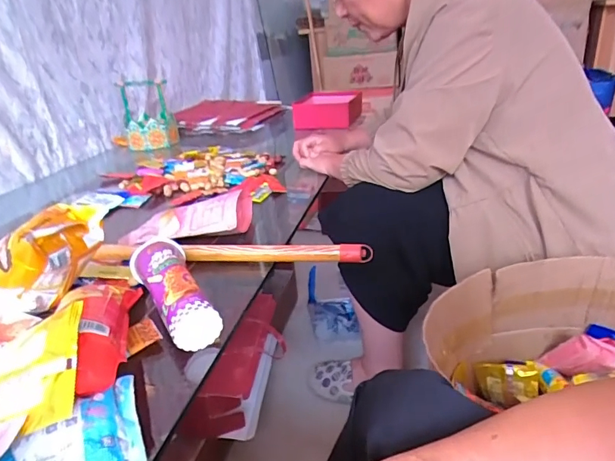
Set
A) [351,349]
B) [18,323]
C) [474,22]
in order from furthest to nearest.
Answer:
[351,349], [474,22], [18,323]

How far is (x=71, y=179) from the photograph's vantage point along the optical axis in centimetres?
126.1

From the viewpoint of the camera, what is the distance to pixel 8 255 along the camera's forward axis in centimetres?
44.5

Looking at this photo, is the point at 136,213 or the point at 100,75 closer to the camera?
the point at 136,213

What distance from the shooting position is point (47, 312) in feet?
1.662

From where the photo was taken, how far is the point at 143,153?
55.53 inches

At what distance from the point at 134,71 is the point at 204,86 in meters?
0.520

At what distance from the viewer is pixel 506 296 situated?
2.425 feet

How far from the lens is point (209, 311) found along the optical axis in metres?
0.482

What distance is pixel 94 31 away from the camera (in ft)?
4.561

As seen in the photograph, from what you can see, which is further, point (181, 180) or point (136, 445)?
point (181, 180)

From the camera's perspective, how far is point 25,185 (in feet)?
3.682

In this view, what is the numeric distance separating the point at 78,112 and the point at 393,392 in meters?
1.301

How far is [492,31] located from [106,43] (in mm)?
1239

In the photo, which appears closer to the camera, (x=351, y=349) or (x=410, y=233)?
(x=410, y=233)

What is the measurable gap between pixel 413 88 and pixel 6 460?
698mm

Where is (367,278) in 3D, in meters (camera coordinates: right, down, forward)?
(0.111, 0.089, 0.802)

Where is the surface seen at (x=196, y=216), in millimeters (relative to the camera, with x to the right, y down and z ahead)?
(-193, -24, 759)

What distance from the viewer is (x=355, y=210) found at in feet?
2.699

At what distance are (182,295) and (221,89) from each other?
1867 millimetres

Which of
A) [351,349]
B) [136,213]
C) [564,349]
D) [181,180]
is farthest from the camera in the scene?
[351,349]

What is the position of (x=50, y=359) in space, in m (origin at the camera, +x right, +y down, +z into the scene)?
(-0.210, 0.105, 0.354)

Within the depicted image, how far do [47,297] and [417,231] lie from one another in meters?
0.593
